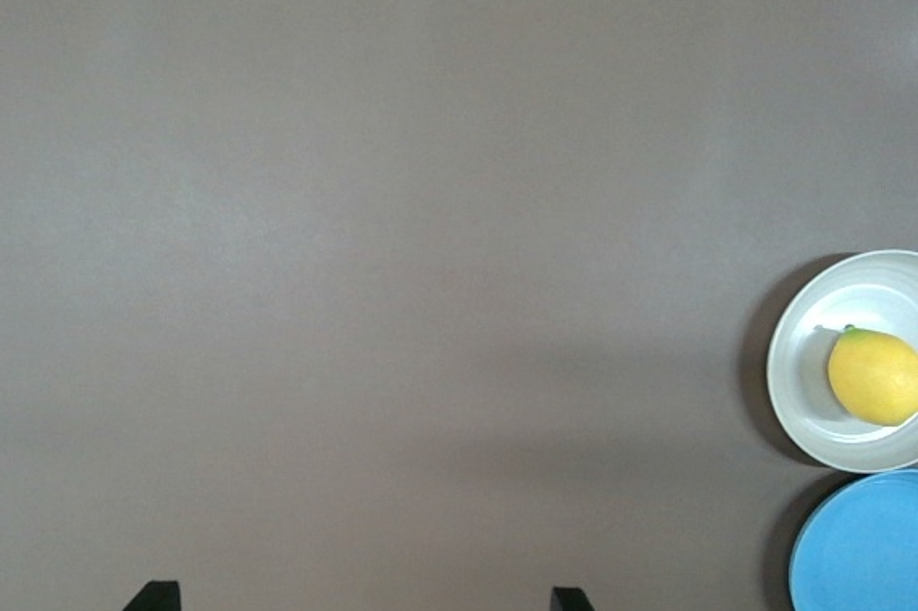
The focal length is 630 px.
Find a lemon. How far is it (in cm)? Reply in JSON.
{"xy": [873, 366], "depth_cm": 51.3}
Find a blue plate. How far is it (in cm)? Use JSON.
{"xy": [855, 555], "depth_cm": 59.1}
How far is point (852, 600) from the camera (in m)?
0.597
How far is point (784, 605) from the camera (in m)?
0.603
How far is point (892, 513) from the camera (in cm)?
58.7
